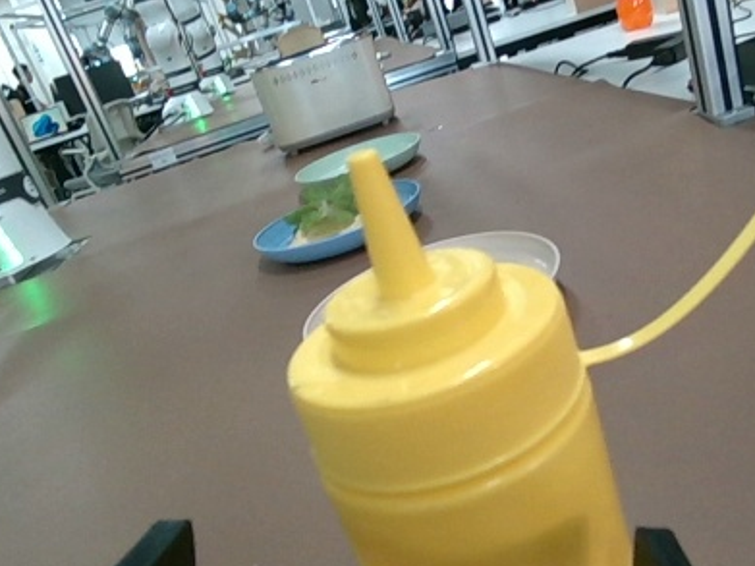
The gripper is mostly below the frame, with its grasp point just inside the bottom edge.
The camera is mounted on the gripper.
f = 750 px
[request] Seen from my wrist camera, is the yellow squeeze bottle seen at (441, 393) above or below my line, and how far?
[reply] Up by 4cm.
